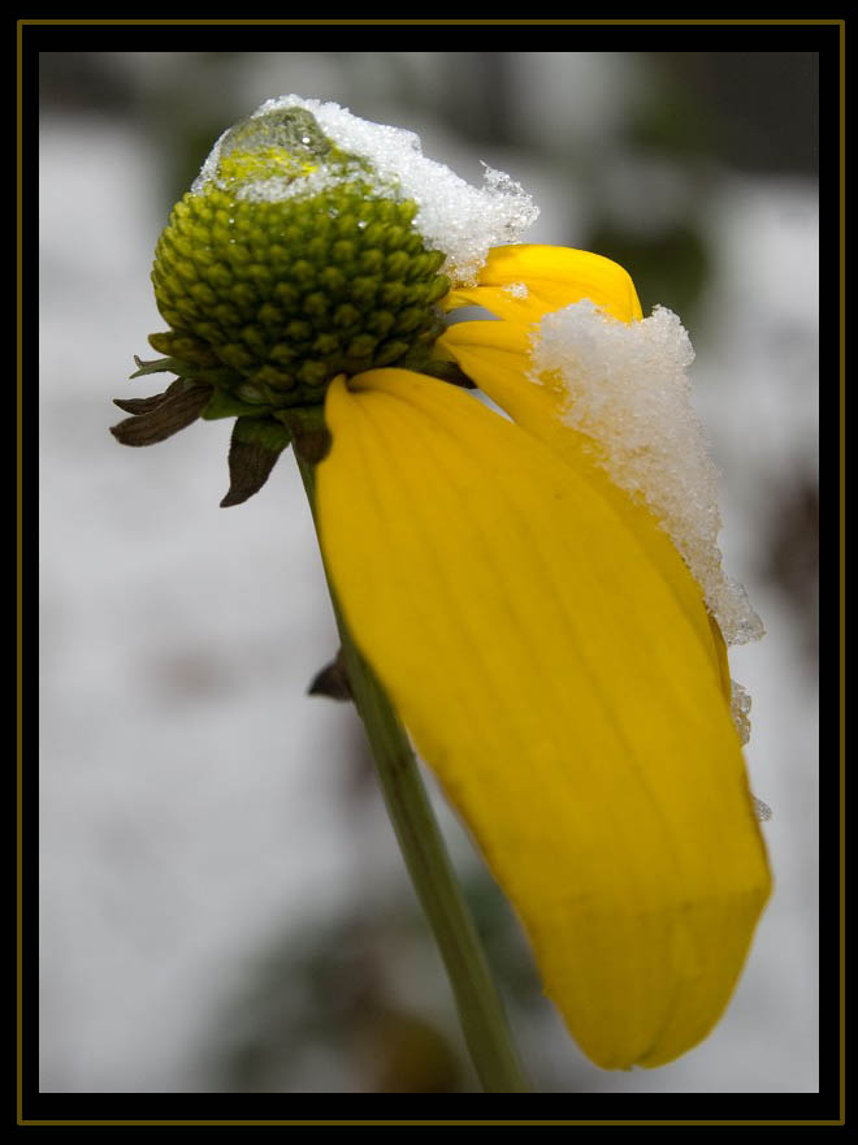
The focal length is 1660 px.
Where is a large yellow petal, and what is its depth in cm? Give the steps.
Location: (551, 703)
Endpoints: (380, 370), (707, 1031)
Size in the image = √((707 − 380)² + (1031 − 370)²) = 737 px
True size ≈ 4.2 cm
Depth = focal length × true size ÷ size in the image = 1660 × 4.2 ÷ 737 = 9.5 cm
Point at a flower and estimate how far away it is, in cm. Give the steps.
Location: (494, 553)
Endpoints: (260, 111), (722, 1009)
Size in the image = √((722 − 260)² + (1009 − 111)²) = 1010 px
True size ≈ 6.0 cm
Depth = focal length × true size ÷ size in the image = 1660 × 6.0 ÷ 1010 = 9.9 cm
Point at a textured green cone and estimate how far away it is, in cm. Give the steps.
Location: (294, 267)
Endpoints: (177, 204), (432, 340)
Size in the image = √((432 − 177)² + (340 − 204)²) = 289 px
True size ≈ 1.9 cm
Depth = focal length × true size ÷ size in the image = 1660 × 1.9 ÷ 289 = 10.9 cm
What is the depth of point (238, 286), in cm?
10.8
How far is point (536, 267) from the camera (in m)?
0.122
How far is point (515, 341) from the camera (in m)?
0.114
